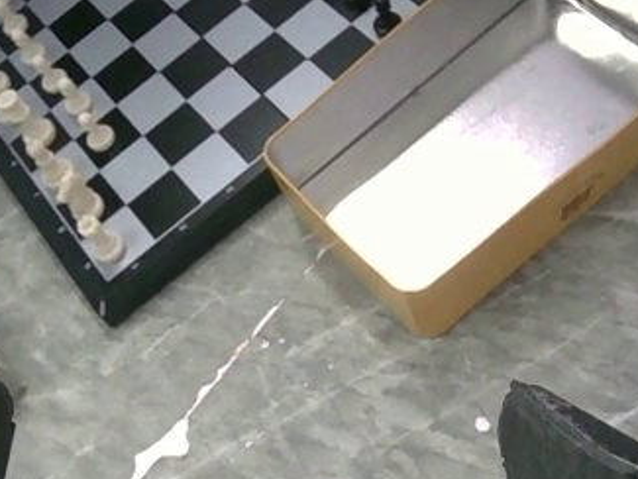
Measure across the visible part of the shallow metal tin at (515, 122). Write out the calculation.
Actual size ≈ 12.8 cm
Edge pixels: (419, 10), (588, 206)
Size in the image = √((588 - 419)² + (206 - 10)²) = 259 px
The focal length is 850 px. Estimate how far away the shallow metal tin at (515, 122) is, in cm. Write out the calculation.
Depth = focal length · actual size / size in the image = 850 · 12.8 / 259 = 42.0 cm
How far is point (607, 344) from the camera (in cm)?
37.3
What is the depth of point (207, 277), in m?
0.447
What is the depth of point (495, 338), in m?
0.388
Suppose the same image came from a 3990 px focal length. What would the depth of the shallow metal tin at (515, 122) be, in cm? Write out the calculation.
Depth = focal length · actual size / size in the image = 3990 · 12.8 / 259 = 197.2 cm
